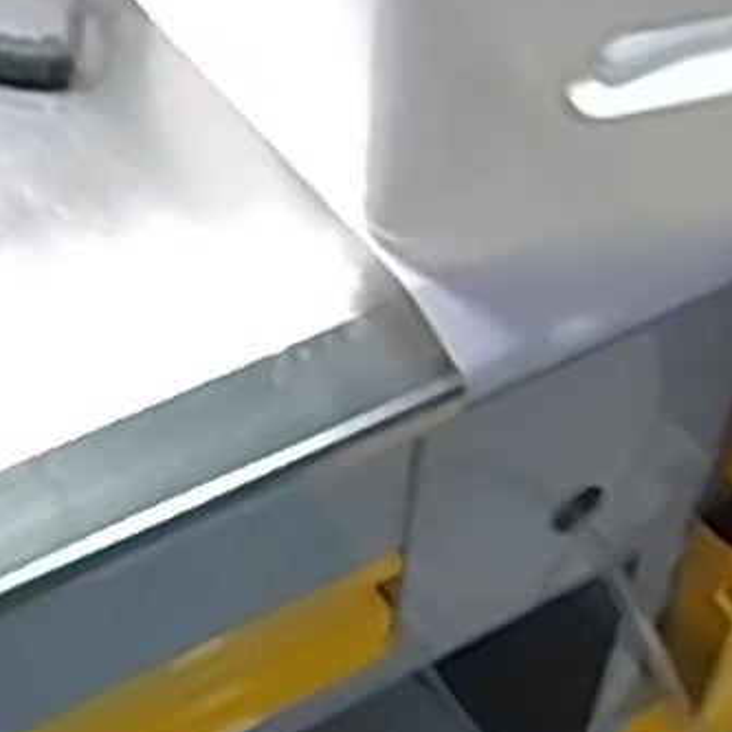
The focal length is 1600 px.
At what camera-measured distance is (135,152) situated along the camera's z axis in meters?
0.533

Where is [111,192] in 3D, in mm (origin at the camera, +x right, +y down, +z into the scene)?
(-83, -57, 515)

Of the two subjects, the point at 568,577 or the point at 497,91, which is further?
the point at 568,577

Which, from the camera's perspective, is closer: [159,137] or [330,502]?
[159,137]

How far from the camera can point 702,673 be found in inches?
29.69

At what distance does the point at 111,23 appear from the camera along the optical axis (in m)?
0.568

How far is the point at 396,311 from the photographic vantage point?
0.491m

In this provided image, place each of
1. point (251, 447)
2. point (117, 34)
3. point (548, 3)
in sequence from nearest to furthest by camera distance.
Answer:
1. point (548, 3)
2. point (251, 447)
3. point (117, 34)

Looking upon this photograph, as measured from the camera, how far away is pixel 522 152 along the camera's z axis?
446 mm

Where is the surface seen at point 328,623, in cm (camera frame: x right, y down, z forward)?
(-1.5, 9.7, 61.4)

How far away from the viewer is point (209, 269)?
0.496 meters

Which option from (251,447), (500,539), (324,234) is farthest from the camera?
(500,539)

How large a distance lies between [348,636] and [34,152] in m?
0.219

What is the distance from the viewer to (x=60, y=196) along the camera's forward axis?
512mm

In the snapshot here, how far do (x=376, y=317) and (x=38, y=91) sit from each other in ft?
0.512

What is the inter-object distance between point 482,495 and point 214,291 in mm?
205

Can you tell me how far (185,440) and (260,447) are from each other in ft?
0.071

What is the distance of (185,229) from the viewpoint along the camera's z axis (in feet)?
1.658

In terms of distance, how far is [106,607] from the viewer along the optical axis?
27.96 inches

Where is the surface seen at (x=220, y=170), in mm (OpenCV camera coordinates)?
(-49, -65, 530)

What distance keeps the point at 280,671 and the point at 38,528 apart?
0.700ft

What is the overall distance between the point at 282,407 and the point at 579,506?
21.2 cm

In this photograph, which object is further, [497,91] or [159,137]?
[159,137]
